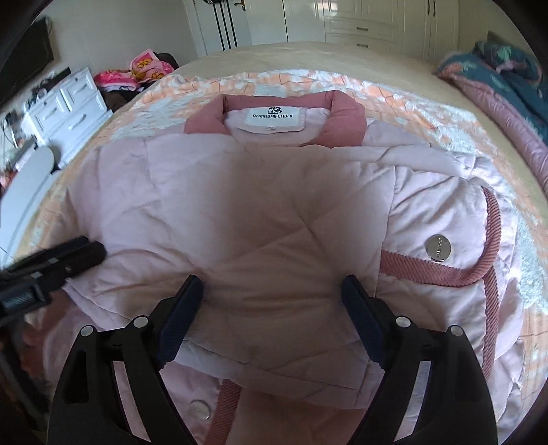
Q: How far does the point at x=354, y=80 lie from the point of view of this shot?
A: Maybe 0.351m.
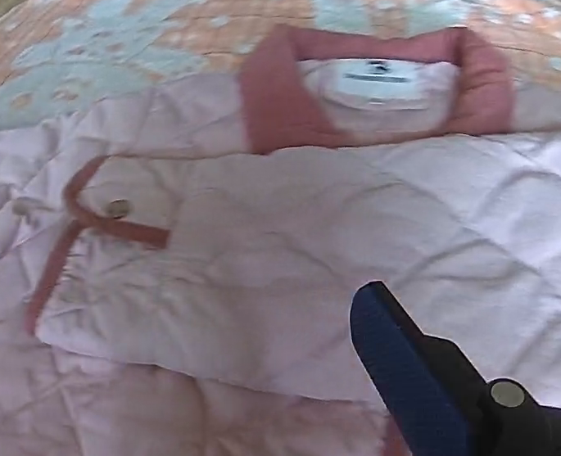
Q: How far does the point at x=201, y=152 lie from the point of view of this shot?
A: Maybe 0.367m.
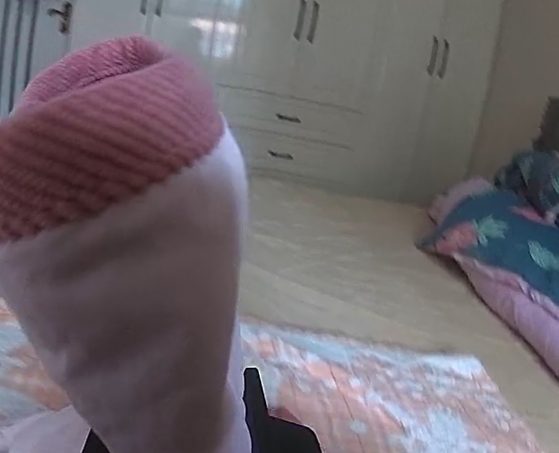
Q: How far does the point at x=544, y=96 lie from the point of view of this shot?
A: Maybe 2.288m.
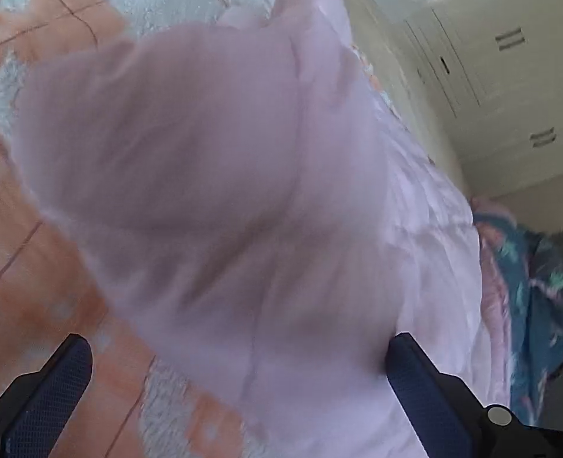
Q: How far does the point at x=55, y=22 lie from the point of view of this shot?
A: Maybe 0.133m.
